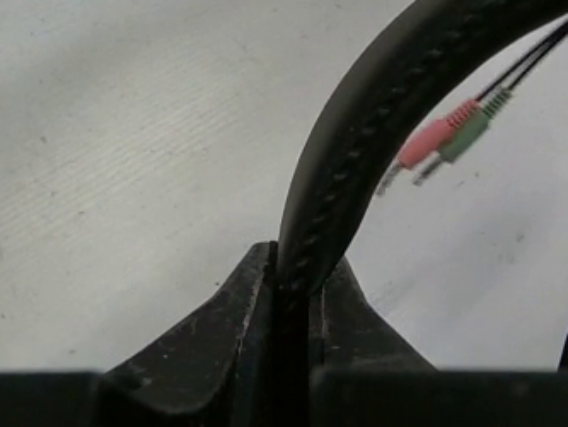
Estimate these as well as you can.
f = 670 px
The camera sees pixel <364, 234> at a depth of 37.4 cm.
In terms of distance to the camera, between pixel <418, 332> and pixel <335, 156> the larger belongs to pixel <418, 332>.
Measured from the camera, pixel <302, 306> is 11.4 cm away.
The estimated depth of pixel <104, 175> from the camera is 33.0 cm.
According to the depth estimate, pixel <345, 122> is 10.6 cm from the camera.
